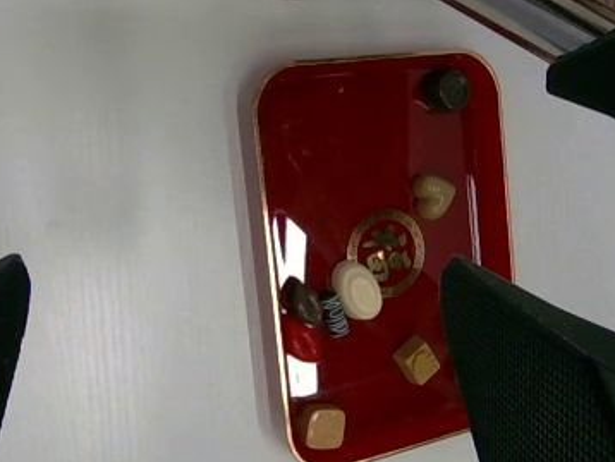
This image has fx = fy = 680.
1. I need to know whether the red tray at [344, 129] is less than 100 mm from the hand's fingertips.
nope
